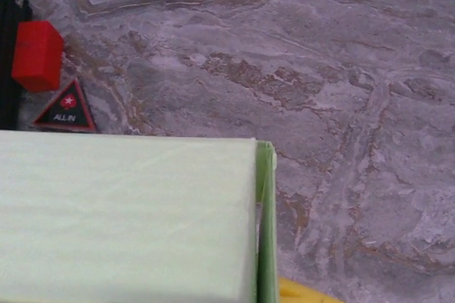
**Question:** What's the biggest dimension of the red block @ (36, 64)? [inches] No need to be exact. Digits only.
**Answer:** 3

**Question:** what is distance between the small black-red triangle @ (68, 112) and the red block @ (36, 64)
[inches] No need to be exact. Digits only.
**Answer:** 2

**Question:** What's the z-distance of the small black-red triangle @ (68, 112) from the camera? [inches] No need to be exact. Digits only.
**Answer:** 13

